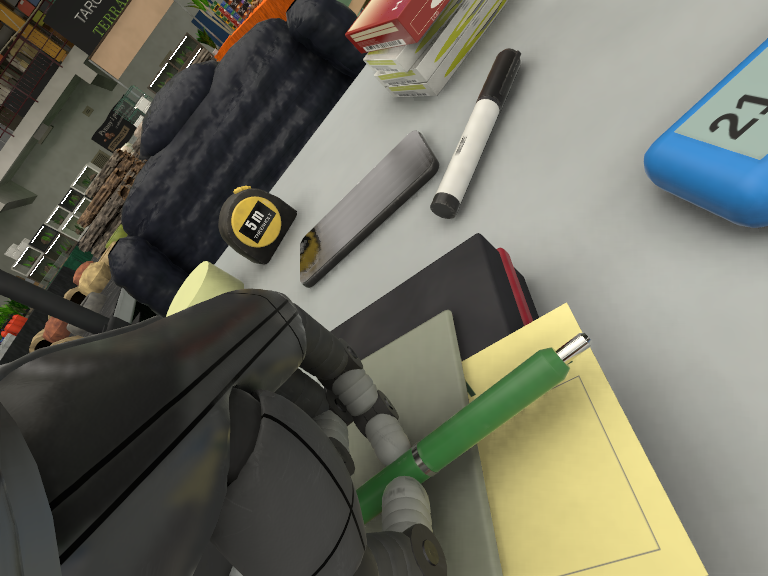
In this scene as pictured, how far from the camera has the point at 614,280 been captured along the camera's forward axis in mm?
180

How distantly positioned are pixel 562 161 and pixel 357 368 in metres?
0.168

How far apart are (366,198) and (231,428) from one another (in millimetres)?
311

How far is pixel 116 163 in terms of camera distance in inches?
112.73

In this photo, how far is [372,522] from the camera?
0.483ft

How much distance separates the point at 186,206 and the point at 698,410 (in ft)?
2.784

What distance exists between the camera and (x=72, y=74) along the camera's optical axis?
1406.9cm

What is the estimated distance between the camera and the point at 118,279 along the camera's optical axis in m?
0.784

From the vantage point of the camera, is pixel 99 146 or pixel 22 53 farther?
pixel 99 146

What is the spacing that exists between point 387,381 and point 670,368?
0.330 ft

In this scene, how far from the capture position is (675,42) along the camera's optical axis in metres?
0.223

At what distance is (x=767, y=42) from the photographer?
6.26 inches

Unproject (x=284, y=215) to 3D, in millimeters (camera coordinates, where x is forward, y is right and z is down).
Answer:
(483, -109, -80)

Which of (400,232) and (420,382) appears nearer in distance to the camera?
(420,382)

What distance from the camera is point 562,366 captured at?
0.381 feet

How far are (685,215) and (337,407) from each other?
153 mm

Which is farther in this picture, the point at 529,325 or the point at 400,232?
the point at 400,232

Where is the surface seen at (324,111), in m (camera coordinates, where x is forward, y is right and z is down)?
(0.840, -0.114, -0.337)

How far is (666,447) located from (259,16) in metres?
6.535

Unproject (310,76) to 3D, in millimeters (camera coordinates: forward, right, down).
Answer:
(816, -136, -393)

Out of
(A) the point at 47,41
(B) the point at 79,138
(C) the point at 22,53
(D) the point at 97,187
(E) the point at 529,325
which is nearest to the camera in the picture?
(E) the point at 529,325

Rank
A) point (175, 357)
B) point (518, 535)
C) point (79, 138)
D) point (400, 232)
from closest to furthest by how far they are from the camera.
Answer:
1. point (175, 357)
2. point (518, 535)
3. point (400, 232)
4. point (79, 138)

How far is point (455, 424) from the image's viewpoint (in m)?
0.126
